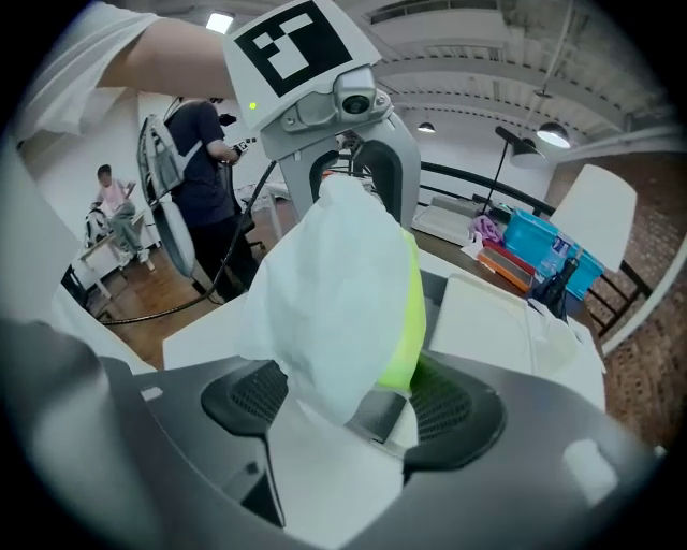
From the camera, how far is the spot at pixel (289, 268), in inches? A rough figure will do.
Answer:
Approximately 3 inches.
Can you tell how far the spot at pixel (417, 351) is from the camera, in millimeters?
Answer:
It's about 67 millimeters away.
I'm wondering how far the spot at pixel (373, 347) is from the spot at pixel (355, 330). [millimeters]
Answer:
~10 millimeters
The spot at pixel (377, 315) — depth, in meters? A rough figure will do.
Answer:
It's roughly 0.06 meters from the lens.
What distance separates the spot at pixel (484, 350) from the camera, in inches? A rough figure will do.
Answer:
The camera is 5 inches from the spot at pixel (484, 350).
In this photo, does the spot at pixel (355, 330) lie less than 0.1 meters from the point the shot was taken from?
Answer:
Yep
